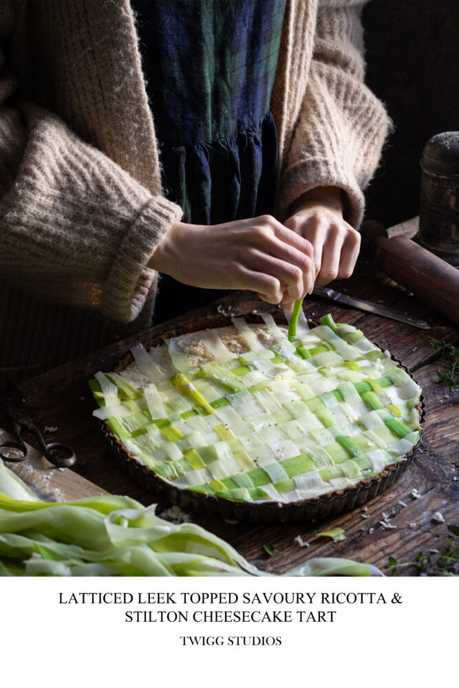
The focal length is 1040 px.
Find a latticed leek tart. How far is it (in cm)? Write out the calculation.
Pixel: (261, 411)
Endpoints: (95, 411), (418, 413)
Size in pixels = sqrt((418 - 95)^2 + (413 - 411)^2) = 323 px
Physical size ≈ 25.4 cm
Depth = focal length * physical size / size in pixels = 1040 * 25.4 / 323 = 81.8 cm
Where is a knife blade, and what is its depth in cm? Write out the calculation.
Pixel: (370, 307)
Endpoints: (314, 288), (429, 327)
Size in pixels = sqrt((429 - 314)^2 + (327 - 288)^2) = 121 px
Physical size ≈ 11.5 cm
Depth = focal length * physical size / size in pixels = 1040 * 11.5 / 121 = 98.8 cm
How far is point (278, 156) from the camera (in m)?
1.013
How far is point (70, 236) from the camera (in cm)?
82.9
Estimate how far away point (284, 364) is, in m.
0.873
